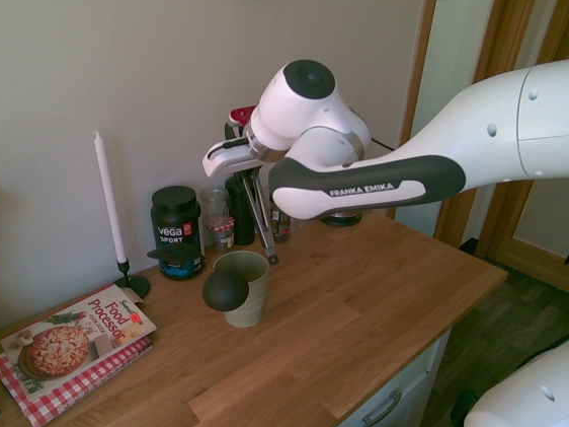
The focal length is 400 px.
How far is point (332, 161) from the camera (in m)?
0.54
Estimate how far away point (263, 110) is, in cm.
57.3
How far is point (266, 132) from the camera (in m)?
0.60
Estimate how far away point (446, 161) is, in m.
0.41
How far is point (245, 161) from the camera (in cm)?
70.6
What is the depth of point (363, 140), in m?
0.57
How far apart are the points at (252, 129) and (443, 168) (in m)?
0.30
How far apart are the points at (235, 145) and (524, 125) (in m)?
0.40
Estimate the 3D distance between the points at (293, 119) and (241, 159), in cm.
15.6
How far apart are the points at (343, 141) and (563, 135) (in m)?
0.25
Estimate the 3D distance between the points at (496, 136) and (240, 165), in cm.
41.0
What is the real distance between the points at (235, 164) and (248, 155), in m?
0.04
